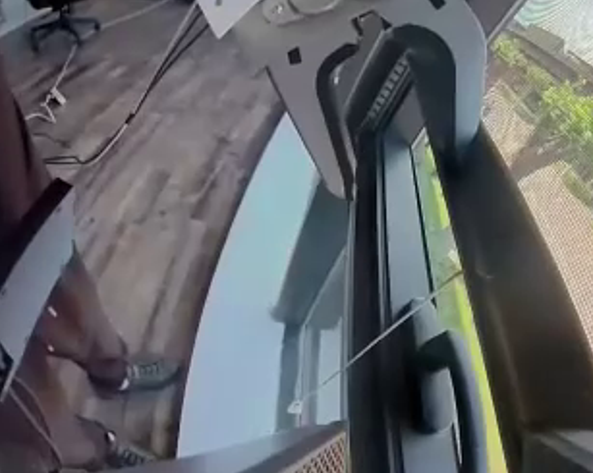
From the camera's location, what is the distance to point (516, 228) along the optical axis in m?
0.11

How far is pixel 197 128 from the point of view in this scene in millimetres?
1930

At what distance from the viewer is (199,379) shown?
92.4cm

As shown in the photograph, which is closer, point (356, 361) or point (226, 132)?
point (356, 361)

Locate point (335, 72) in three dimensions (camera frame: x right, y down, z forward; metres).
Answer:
(0.014, -0.087, 0.151)

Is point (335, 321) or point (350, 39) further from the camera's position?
point (335, 321)

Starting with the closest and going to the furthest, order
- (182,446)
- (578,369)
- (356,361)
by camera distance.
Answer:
(578,369)
(356,361)
(182,446)

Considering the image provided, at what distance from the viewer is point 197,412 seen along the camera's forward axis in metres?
0.86

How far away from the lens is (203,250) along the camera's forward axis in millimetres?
1340

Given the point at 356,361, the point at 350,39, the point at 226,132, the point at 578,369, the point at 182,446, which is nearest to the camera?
the point at 578,369

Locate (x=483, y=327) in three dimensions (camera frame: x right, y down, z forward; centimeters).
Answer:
(7.6, 3.8, 10.0)

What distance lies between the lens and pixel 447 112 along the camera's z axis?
0.15 meters

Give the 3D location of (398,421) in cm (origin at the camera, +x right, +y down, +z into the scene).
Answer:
(6.5, 13.7, 18.0)

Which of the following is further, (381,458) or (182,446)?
(182,446)

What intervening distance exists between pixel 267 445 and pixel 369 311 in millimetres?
193

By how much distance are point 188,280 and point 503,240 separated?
125.1 cm

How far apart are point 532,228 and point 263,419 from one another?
0.98 m

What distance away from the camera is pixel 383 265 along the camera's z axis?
11.23 inches

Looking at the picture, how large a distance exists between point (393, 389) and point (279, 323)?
3.038ft

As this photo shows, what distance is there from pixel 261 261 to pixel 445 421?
43.99 inches

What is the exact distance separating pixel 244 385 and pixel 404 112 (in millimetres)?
907

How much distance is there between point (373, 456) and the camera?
0.571ft

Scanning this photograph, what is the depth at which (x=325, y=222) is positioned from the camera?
0.68 m
